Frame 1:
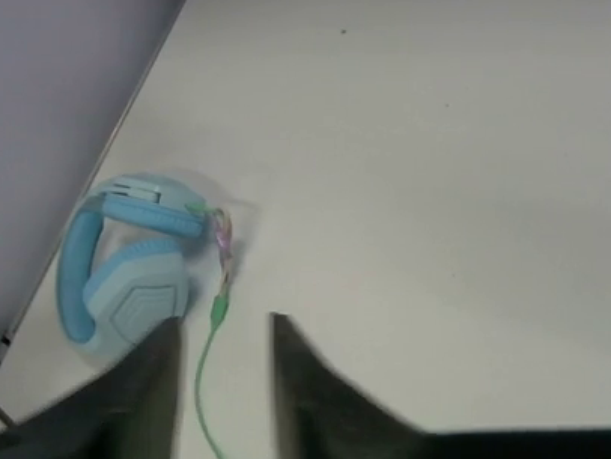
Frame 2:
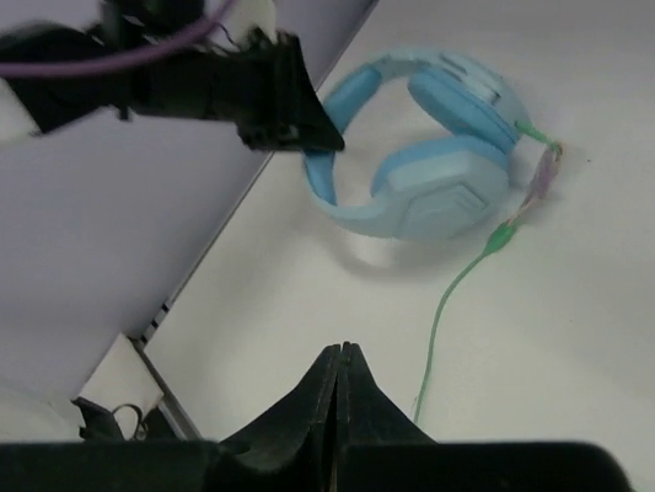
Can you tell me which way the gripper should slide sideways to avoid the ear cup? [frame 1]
right
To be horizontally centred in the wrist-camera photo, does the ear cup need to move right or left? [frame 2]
left
